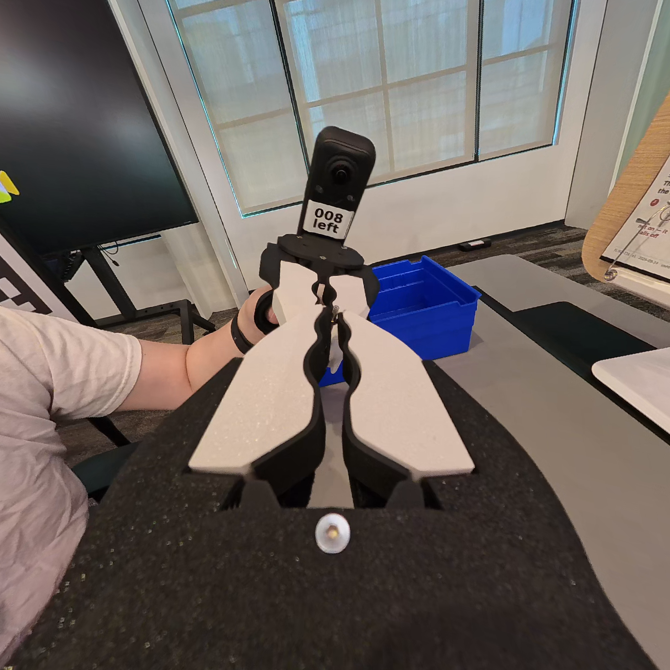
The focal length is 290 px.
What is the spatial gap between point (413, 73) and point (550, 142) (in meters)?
1.440

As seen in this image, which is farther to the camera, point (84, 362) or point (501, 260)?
point (501, 260)

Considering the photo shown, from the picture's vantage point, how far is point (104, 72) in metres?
1.168

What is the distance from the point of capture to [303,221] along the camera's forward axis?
0.820 feet

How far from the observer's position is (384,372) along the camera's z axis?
3.50 inches

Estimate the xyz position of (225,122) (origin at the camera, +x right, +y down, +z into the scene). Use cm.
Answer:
(-91.4, -176.1, 238.1)

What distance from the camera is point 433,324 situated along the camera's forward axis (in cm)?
41.3

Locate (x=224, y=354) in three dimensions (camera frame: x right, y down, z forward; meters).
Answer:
(-0.145, 0.026, 0.374)

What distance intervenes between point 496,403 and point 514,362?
0.091 meters

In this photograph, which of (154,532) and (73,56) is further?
(73,56)

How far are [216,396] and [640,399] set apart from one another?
0.451m

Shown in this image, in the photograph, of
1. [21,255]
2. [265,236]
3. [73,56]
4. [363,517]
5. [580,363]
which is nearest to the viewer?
[363,517]

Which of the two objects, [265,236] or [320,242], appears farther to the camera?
[265,236]

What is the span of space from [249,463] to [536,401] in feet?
1.309

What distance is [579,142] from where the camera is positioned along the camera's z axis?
2.617 metres

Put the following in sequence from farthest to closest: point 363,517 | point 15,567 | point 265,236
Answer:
point 265,236
point 15,567
point 363,517

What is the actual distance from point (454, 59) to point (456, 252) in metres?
1.547

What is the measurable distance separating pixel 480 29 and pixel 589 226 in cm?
191.4

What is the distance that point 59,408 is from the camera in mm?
347

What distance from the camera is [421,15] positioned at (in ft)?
7.171

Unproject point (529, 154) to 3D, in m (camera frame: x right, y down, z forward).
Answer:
(1.781, -1.657, 2.630)

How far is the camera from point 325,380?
0.453 meters

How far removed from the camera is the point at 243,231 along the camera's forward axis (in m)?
2.739
